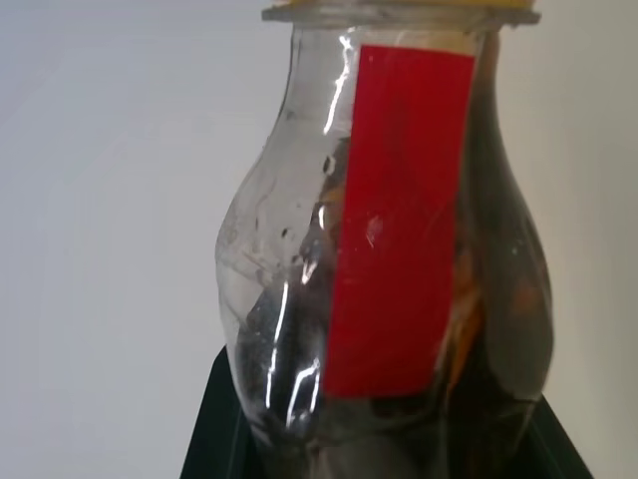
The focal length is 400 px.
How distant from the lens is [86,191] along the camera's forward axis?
0.32m

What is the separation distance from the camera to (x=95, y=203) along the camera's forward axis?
12.41 inches

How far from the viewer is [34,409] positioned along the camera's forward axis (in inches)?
12.65

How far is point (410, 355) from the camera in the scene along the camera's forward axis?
0.08m

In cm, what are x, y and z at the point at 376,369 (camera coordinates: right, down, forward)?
(1.1, 2.3, 7.2)

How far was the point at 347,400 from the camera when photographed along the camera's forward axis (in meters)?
0.06

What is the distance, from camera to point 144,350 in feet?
1.06

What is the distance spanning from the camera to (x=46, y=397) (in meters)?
0.32

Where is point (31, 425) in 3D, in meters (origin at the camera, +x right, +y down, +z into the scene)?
(-0.238, 0.152, 0.322)

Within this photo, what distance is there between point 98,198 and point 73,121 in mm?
65

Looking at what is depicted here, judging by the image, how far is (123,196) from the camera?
0.31m

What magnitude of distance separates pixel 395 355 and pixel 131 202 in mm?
295

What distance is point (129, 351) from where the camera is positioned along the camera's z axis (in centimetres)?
32.2

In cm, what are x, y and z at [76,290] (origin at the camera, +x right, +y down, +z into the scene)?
(-19.8, 4.0, 31.9)
